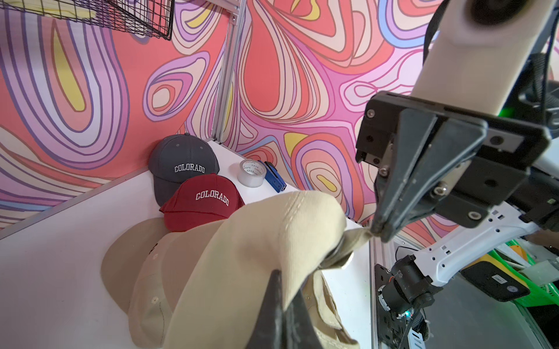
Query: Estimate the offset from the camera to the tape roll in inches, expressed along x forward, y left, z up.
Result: (26.1, 3.9, -0.4)
